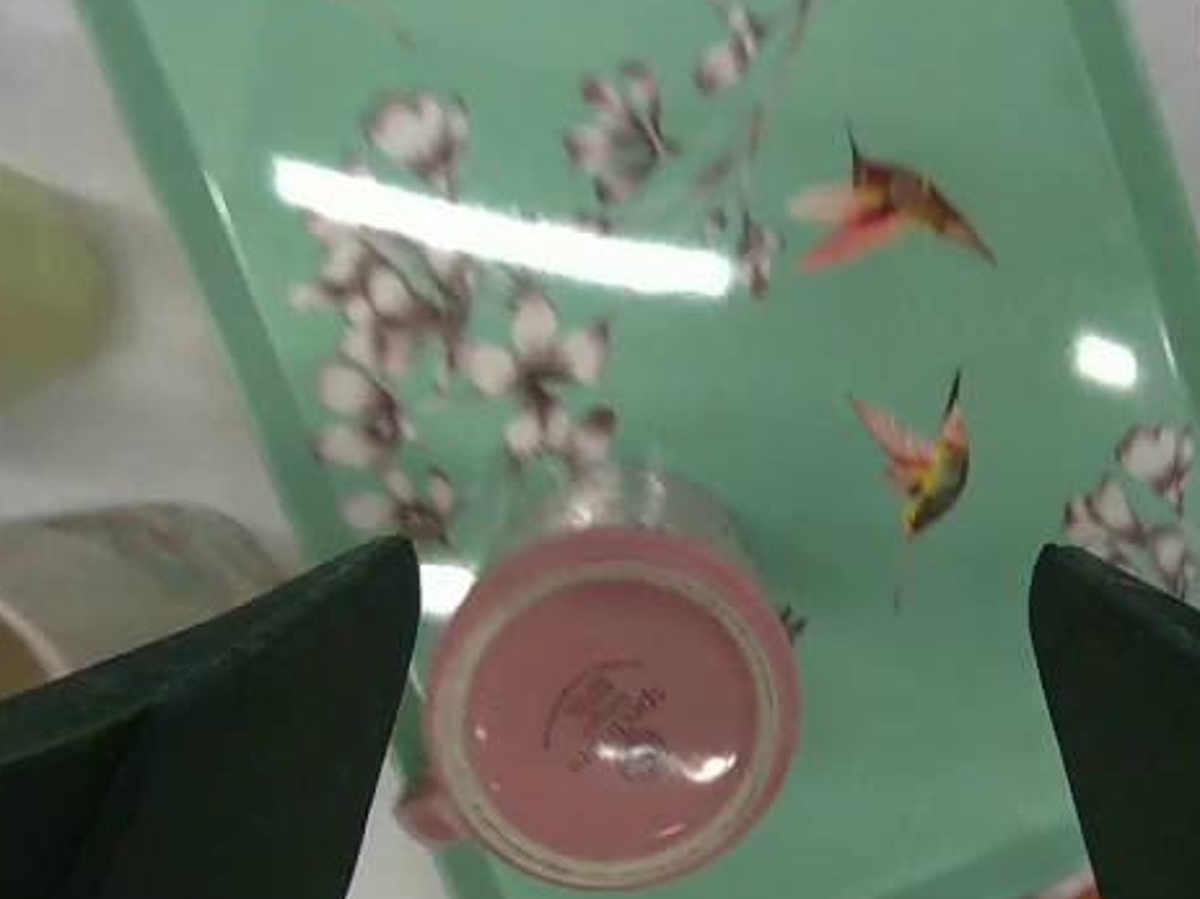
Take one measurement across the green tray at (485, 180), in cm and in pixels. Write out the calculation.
Real size ≈ 30.9 cm
Edge pixels: (270, 463), (1151, 103)
Apparent size = √((1151 - 270)² + (463 - 103)²) = 952 px
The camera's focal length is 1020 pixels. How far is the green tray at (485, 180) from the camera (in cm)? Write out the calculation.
Distance = focal length × real size / apparent size = 1020 × 30.9 / 952 = 33.1 cm
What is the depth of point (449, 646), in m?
0.223
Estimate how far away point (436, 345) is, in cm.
32.8
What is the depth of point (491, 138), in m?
0.325
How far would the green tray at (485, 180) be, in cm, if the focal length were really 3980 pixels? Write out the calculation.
Distance = focal length × real size / apparent size = 3980 × 30.9 / 952 = 129.2 cm
